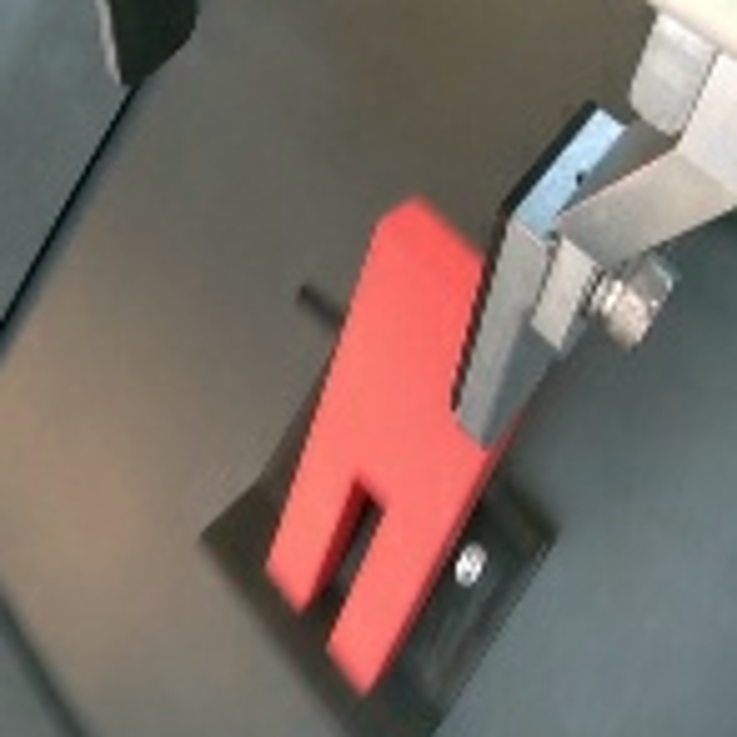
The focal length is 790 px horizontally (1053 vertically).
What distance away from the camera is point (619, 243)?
112 millimetres

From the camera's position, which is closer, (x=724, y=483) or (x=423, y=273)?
(x=423, y=273)

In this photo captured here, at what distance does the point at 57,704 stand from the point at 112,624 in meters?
0.05

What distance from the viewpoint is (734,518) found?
338 mm

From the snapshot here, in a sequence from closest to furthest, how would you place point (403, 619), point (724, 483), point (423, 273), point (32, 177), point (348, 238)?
point (423, 273)
point (403, 619)
point (724, 483)
point (348, 238)
point (32, 177)

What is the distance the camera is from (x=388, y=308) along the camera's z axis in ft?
0.90

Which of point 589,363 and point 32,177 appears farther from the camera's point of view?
point 32,177

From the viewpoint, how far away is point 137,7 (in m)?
0.15

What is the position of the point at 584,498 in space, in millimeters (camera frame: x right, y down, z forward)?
(92, 42, 354)

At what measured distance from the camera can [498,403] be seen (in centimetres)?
13.8

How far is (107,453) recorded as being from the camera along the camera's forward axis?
1.373 feet

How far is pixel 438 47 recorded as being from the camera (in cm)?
38.7

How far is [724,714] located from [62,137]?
381 mm

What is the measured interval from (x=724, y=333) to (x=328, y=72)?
20.5 cm

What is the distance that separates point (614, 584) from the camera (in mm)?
348

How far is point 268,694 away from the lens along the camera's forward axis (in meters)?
0.38

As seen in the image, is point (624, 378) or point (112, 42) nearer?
point (112, 42)

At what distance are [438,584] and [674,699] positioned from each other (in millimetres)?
99

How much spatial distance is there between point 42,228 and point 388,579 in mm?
257

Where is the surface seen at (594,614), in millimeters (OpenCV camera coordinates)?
(95, 78, 349)

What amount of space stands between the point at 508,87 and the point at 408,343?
0.15 metres

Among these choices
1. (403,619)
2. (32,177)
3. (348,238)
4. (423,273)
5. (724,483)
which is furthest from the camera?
(32,177)

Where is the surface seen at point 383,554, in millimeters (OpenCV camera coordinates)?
(5, 55, 312)
